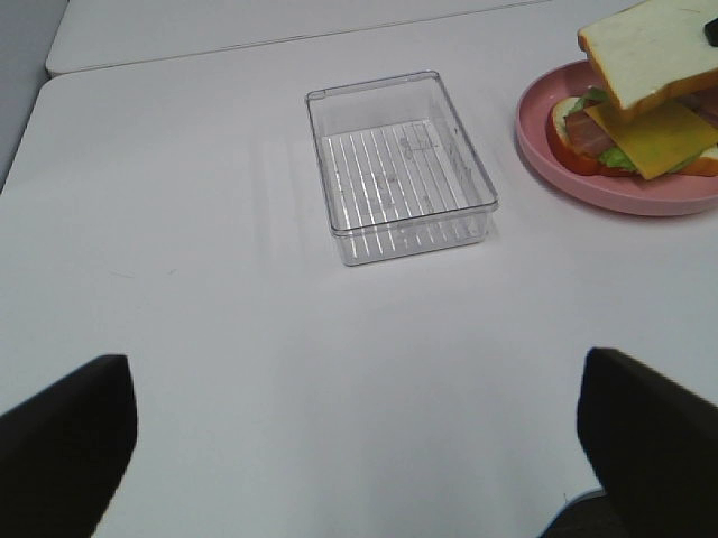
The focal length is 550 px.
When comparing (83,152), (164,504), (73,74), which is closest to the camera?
(164,504)

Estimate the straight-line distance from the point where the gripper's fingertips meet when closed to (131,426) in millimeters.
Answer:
48

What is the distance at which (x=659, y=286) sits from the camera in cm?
42.5

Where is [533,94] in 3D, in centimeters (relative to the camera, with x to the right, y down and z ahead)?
(17.6, -14.9, 55.4)

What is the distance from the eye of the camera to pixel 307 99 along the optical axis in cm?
53.5

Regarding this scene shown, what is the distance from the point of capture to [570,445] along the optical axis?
35.2 centimetres

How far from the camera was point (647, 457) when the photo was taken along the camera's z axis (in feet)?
0.32

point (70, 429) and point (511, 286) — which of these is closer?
point (70, 429)

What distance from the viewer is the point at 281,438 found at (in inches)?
14.50

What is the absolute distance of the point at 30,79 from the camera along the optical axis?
25.87 inches

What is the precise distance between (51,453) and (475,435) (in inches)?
12.28

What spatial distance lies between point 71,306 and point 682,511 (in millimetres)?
462

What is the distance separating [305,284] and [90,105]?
0.37m

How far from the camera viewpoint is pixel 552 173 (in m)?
0.49

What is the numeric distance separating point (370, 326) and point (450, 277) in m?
0.08

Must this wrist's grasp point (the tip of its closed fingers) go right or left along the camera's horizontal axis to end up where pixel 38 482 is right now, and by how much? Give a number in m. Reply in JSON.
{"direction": "left", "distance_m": 0.049}

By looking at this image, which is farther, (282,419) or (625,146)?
(625,146)

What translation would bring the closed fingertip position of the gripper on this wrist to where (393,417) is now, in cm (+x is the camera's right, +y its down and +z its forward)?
(2.4, 8.5, 25.1)

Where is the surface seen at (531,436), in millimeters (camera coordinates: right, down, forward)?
(112, 124, 358)

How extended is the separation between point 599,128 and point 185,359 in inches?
15.73

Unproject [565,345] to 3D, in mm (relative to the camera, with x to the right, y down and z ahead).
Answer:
(149, 73, 398)

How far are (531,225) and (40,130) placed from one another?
0.53 metres

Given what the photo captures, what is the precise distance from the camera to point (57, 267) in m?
0.48

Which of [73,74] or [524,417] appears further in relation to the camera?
[73,74]

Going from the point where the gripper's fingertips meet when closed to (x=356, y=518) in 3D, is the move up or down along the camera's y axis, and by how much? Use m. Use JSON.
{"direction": "down", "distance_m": 0.132}

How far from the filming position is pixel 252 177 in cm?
53.9

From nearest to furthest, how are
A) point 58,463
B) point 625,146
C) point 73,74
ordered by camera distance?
1. point 58,463
2. point 625,146
3. point 73,74
